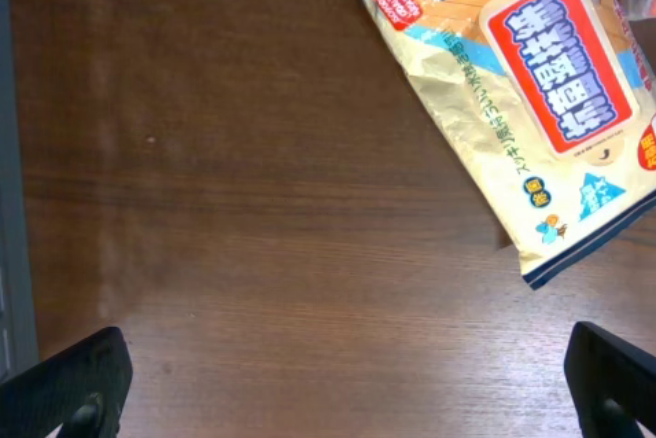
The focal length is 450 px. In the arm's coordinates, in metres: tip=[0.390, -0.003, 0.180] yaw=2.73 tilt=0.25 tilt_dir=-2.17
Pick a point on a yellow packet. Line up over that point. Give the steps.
Yellow packet: at (497, 17)
Spot straight below the gripper: (336, 182)
Error right in the picture ≈ 0.084 m
Error up in the picture ≈ 0.095 m
Picture right, in the arm's axes = (cos(yaw), sin(yaw)) = (cos(2.73), sin(2.73)) = (-0.916, 0.400)
Picture up, in the arm's axes = (-sin(yaw), cos(yaw)) = (-0.400, -0.916)
Move = error right × picture right + error up × picture up = 0.084 × (-0.916, 0.400) + 0.095 × (-0.400, -0.916) = (-0.115, -0.053) m
Target = tip + move = (0.390, -0.003) + (-0.115, -0.053) = (0.275, -0.056) m
Length of the move = √((-0.115)² + (-0.053)²) = 0.127 m
Lined up before the move (within 0.02 m)? 0.127 ≥ 0.02, so no
